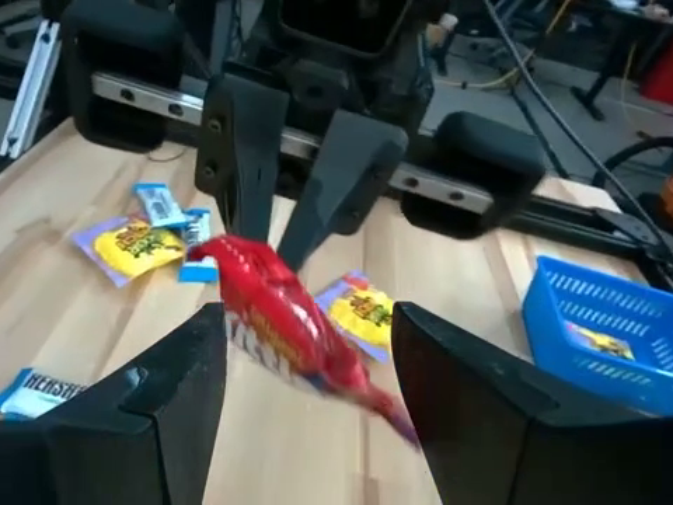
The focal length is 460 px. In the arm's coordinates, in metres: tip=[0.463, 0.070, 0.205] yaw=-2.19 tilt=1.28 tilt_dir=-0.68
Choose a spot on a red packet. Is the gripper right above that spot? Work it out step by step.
Red packet: pixel (278, 327)
Where the gripper would land: (321, 328)
Offset right in the image ≈ -0.011 m
Offset up in the image ≈ -0.004 m
Image right, in the arm's axes = (cos(yaw), sin(yaw)) = (cos(-2.19), sin(-2.19)) = (-0.580, -0.814)
Image up, in the arm's axes = (-sin(yaw), cos(yaw)) = (0.814, -0.580)
Move = offset right × image right + offset up × image up = -0.011 × (-0.580, -0.814) + (-0.004) × (0.814, -0.580) = (0.003, 0.011) m
Goal = tip + move = (0.463, 0.070) + (0.003, 0.011) = (0.466, 0.081) m
Distance to move = √(0.003² + 0.011²) = 0.011 m
Lined up (within 0.02 m)? 0.011 < 0.02, so yes
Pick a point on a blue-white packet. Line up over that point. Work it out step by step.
Blue-white packet: pixel (35, 393)
Where the gripper would land: (321, 328)
Offset right in the image ≈ -0.128 m
Offset up in the image ≈ 0.095 m (as if seen from straight overhead; perspective puts the point's pixel below the landing spot)
Image right, in the arm's axes = (cos(yaw), sin(yaw)) = (cos(-2.19), sin(-2.19)) = (-0.580, -0.814)
Image up, in the arm's axes = (-sin(yaw), cos(yaw)) = (0.814, -0.580)
Move = offset right × image right + offset up × image up = -0.128 × (-0.580, -0.814) + 0.095 × (0.814, -0.580) = (0.152, 0.049) m
Goal = tip + move = (0.463, 0.070) + (0.152, 0.049) = (0.615, 0.119) m
Distance to move = √(0.152² + 0.049²) = 0.160 m
Lined up before moving (within 0.02 m)? 0.160 ≥ 0.02, so no
